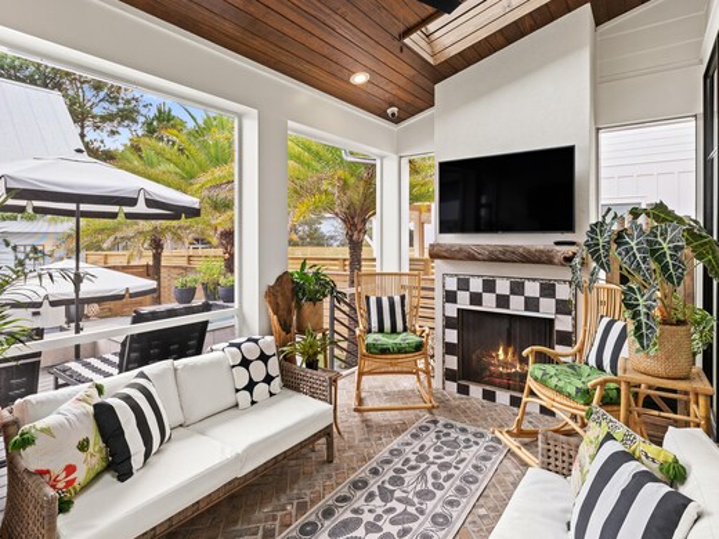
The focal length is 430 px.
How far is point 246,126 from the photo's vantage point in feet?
11.1

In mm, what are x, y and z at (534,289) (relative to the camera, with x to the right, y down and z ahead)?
(1444, 164, 3441)

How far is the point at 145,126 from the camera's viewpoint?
2.85 m

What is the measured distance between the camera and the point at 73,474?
1.80 meters

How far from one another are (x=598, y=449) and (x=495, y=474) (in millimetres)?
1356

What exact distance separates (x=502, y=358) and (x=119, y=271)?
9.78 feet

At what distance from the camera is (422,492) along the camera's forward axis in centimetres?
241

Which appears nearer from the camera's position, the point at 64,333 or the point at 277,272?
the point at 64,333

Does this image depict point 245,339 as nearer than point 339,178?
Yes

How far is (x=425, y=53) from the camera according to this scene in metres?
3.51

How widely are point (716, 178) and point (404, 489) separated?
106 inches

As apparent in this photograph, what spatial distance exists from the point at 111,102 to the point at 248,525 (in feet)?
8.27

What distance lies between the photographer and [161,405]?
2.25 metres

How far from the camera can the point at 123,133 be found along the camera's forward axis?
2746 millimetres

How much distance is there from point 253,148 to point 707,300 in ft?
11.6

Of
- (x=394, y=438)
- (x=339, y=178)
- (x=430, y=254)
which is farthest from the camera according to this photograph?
(x=339, y=178)

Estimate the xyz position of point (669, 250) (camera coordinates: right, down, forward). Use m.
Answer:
(1.37, -0.08, 1.80)

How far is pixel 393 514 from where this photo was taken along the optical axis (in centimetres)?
223

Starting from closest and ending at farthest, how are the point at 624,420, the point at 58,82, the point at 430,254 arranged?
the point at 624,420
the point at 58,82
the point at 430,254

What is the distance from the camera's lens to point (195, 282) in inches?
124

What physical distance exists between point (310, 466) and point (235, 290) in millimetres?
1439

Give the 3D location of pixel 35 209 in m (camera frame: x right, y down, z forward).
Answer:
(-1.72, -0.32, 2.40)

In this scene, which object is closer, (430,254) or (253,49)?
(253,49)
